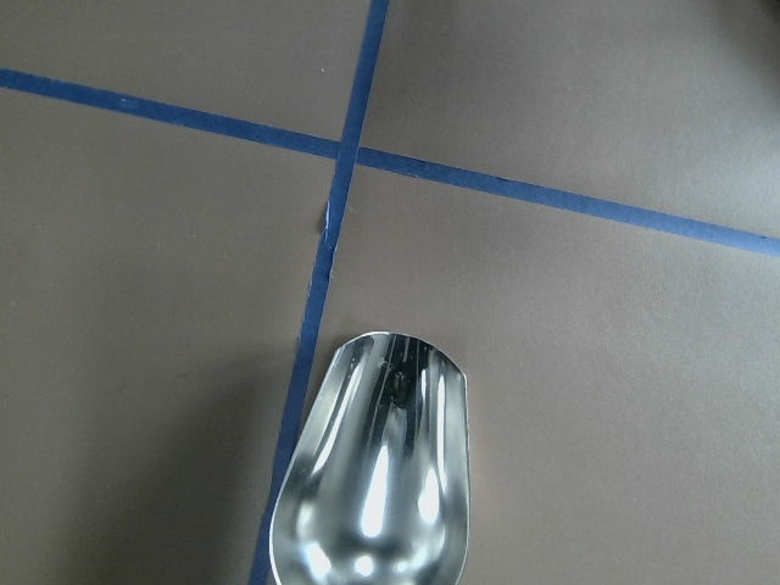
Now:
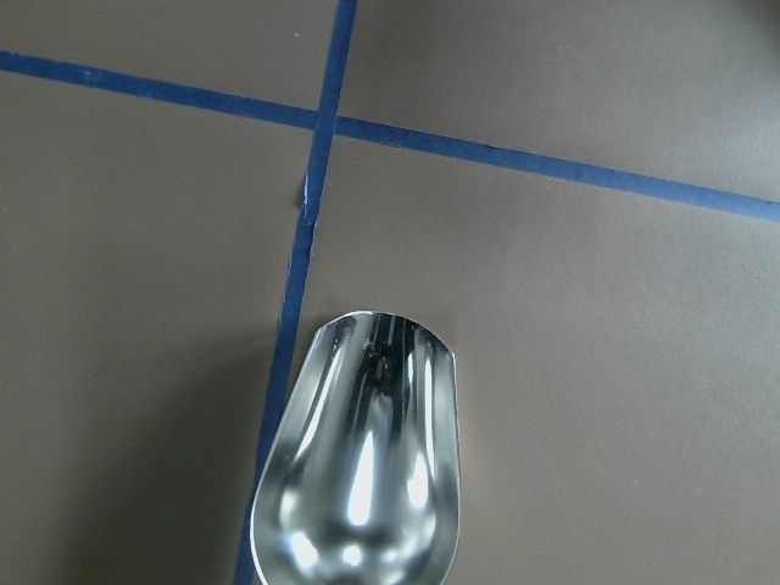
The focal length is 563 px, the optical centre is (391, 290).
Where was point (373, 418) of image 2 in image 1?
[388, 432]
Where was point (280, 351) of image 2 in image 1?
[299, 368]
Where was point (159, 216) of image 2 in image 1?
[187, 237]
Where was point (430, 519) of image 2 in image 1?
[440, 532]
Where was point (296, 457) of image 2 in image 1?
[314, 470]
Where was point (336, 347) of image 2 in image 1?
[354, 366]
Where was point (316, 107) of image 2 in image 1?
[339, 138]
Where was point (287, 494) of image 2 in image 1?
[303, 506]
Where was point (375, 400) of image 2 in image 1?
[392, 414]
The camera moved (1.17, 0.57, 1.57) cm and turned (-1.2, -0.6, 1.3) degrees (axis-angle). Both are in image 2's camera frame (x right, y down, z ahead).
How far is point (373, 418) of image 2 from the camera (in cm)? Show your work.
Same point in image 1: (388, 432)
Lens distortion: small
With the camera's turn undone = (388, 432) rotated by (1.2, 0.6, -1.3) degrees = (397, 419)
Parallax in x = 397 - 373 = 24 px
Pixels from centre = 397 - 391 = 6 px
Depth = (focal length * move right - pixels from centre * move ahead) / parallax = (563 * 1.17 - 6 * 1.57) / 24 = (658.71 - 9.42) / 24 = 649.29 / 24 = 27.1 cm
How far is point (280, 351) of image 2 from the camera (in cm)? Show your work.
Same point in image 1: (299, 368)
Lens distortion: small
With the camera's turn undone = (299, 368) rotated by (1.2, 0.6, -1.3) degrees = (307, 358)
Parallax in x = 307 - 280 = 27 px
Pixels from centre = 307 - 391 = -84 px
Depth = (focal length * move right - pixels from centre * move ahead) / parallax = (563 * 1.17 - (-84) * 1.57) / 27 = (658.71 - (-131.88)) / 27 = 790.59 / 27 = 29.3 cm
